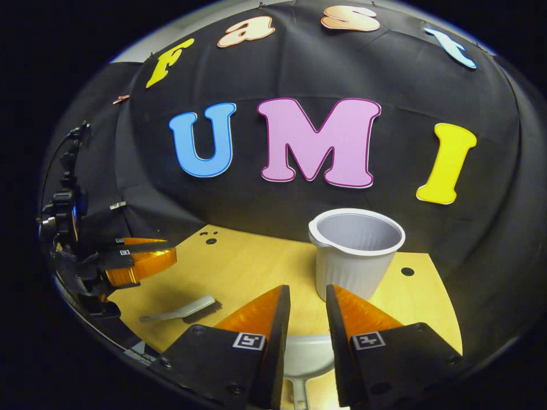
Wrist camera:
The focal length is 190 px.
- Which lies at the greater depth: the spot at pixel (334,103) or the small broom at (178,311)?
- the spot at pixel (334,103)
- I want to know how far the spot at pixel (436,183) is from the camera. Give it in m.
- 0.389 m
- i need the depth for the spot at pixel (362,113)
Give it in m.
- 0.400 m
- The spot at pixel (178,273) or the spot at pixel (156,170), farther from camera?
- the spot at pixel (156,170)
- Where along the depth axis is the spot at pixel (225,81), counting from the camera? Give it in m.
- 0.481 m
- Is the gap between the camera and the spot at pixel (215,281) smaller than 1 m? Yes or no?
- yes
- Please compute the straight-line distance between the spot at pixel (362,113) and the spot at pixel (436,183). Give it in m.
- 0.337 m
